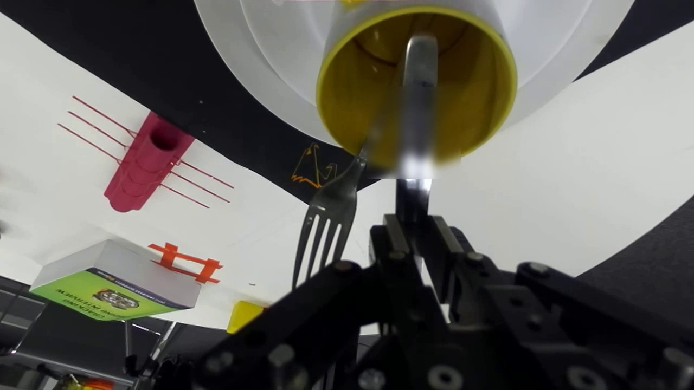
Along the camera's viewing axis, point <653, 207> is 14.1in out.
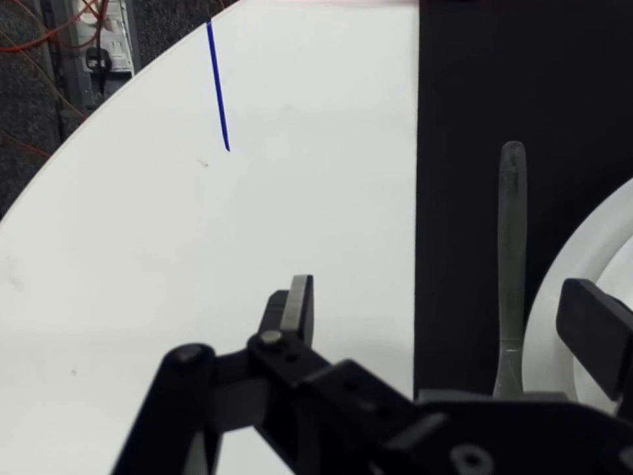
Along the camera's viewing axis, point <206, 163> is 10.2in out.
